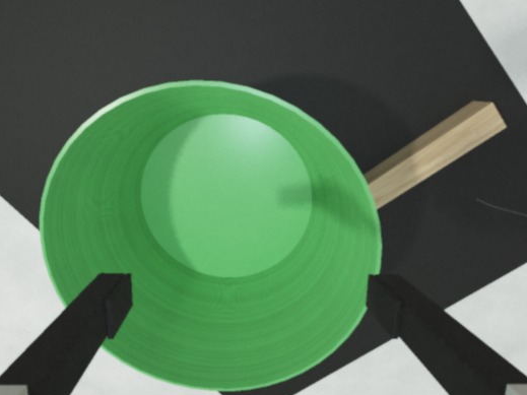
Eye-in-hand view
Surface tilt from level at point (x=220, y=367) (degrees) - 82°
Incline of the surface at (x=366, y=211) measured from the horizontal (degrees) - 84°
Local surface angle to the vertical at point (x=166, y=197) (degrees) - 90°
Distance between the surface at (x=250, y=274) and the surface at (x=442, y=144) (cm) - 19.5 cm
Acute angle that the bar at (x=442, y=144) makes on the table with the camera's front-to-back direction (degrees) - 52°
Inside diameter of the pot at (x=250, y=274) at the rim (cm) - 20.0 cm
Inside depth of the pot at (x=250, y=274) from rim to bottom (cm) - 10.8 cm
